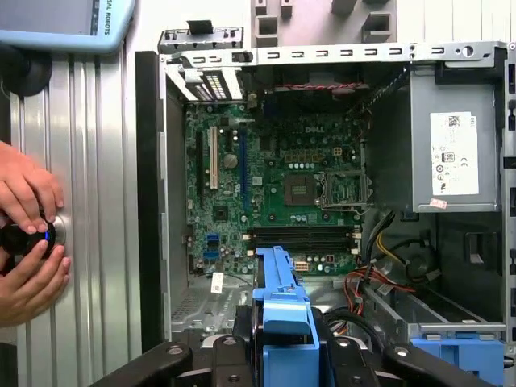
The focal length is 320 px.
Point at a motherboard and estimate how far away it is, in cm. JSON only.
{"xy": [275, 181], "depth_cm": 44.4}
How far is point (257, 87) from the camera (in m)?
0.394
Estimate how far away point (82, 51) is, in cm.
44.3
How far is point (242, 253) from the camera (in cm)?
44.8
